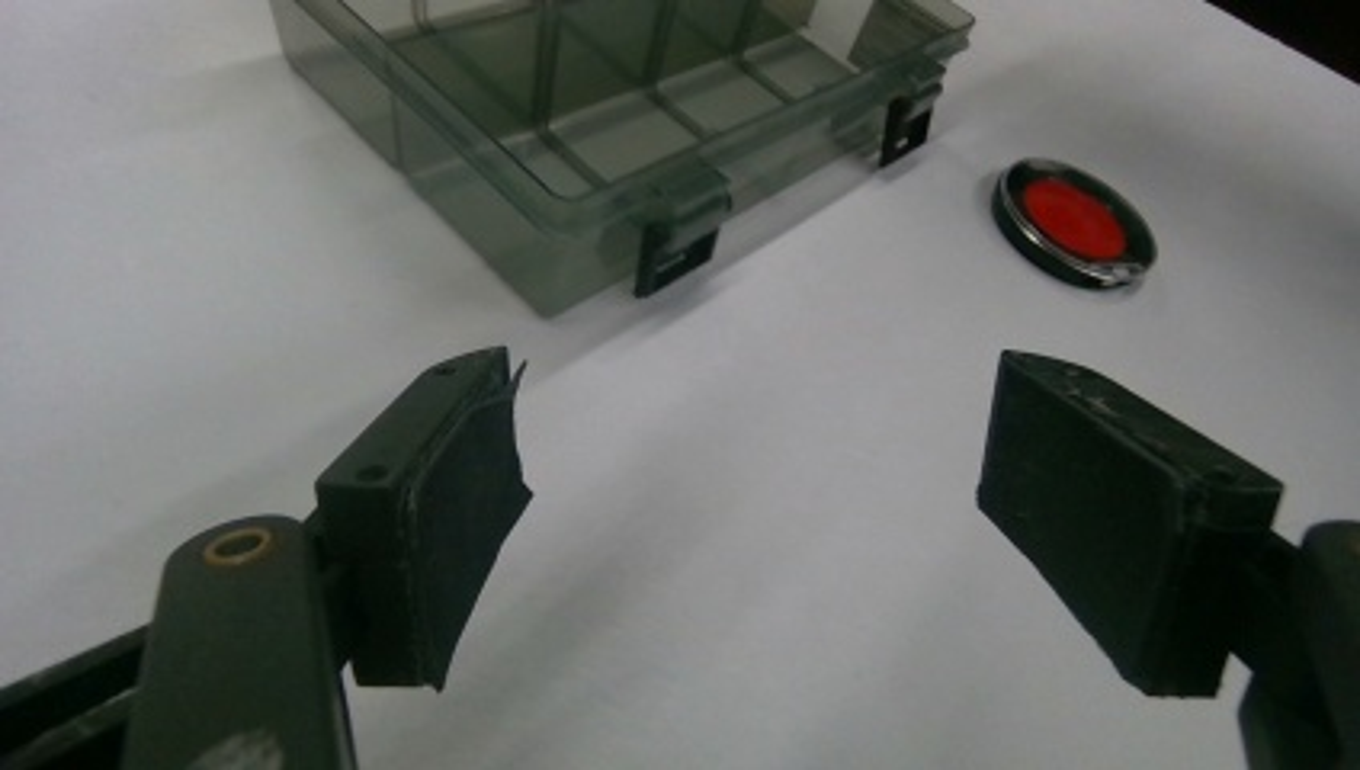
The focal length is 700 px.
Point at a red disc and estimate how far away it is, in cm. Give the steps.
Pixel: (1072, 219)
Endpoints: (1025, 196), (1126, 246)
Size in the image = √((1126 - 1025)² + (246 - 196)²) = 113 px
Real size ≈ 4.0 cm
Depth = focal length × real size / size in the image = 700 × 4.0 / 113 = 24.8 cm
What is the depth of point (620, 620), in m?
0.143
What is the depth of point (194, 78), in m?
0.199
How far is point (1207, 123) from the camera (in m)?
0.345
